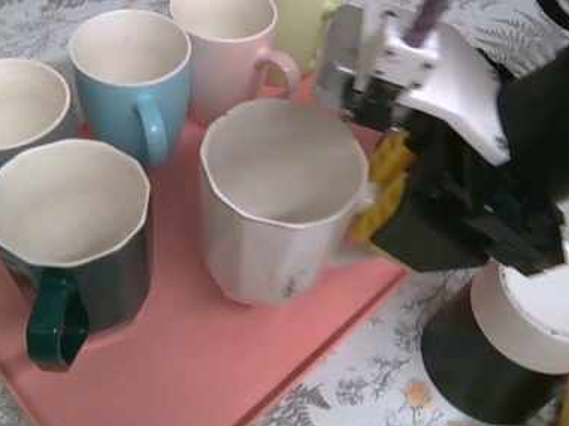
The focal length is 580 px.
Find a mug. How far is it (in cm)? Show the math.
Position in the image: (66, 207)
Edge pixels: (47, 145), (108, 327)
Size in the image = sqrt((108 - 47)^2 + (327 - 145)^2) = 192 px
True size ≈ 11.3 cm
Distance from the camera = focal length * true size / size in the image = 580 * 11.3 / 192 = 34.1 cm
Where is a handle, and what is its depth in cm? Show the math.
Position in the image: (58, 326)
Edge pixels: (58, 269), (58, 371)
Size in the image = 371 - 269 = 102 px
True size ≈ 5.0 cm
Distance from the camera = focal length * true size / size in the image = 580 * 5.0 / 102 = 28.4 cm
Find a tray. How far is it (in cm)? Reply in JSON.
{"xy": [159, 393], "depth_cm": 35.2}
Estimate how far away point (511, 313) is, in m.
0.304
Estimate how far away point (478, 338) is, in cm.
33.0
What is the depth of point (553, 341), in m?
0.295
